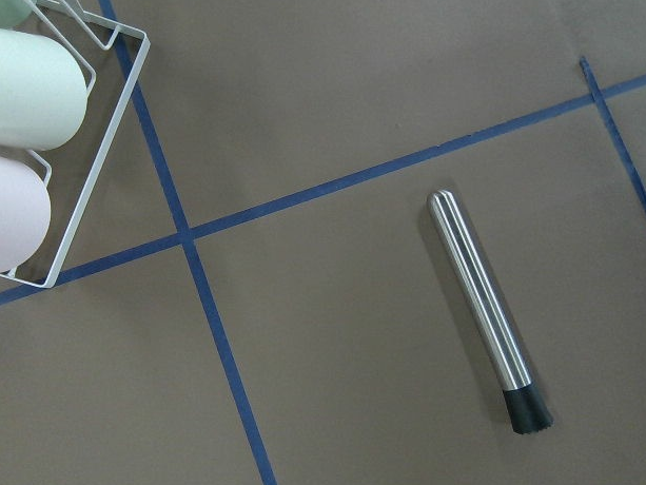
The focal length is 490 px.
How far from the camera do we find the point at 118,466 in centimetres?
37.4

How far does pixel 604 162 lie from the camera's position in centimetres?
45.8

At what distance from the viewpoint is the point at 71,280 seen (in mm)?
391

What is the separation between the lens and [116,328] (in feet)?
1.277

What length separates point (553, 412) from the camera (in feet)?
1.373

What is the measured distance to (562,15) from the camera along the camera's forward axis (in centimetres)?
47.6

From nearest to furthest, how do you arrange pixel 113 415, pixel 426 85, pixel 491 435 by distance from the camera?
1. pixel 113 415
2. pixel 491 435
3. pixel 426 85

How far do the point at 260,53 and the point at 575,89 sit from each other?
0.297 metres

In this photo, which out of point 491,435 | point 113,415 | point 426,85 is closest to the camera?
point 113,415

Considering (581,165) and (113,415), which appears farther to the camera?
(581,165)

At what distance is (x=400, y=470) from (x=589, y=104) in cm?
37.4

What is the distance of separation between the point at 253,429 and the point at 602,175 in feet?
1.261

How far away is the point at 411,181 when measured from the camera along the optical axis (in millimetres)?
435

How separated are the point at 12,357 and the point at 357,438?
27.9 cm

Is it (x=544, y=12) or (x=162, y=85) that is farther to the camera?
(x=544, y=12)

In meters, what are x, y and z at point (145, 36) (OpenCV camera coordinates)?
(-0.153, -0.178, 0.424)

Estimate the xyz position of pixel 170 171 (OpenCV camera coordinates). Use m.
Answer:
(-0.129, -0.060, 0.413)

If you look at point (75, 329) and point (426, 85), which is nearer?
point (75, 329)

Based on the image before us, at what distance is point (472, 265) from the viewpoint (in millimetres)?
419

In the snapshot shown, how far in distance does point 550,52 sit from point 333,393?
37.6cm

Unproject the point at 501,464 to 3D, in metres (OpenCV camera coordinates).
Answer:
(0.148, 0.185, 0.407)

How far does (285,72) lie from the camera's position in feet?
1.434

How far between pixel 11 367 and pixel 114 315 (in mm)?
85
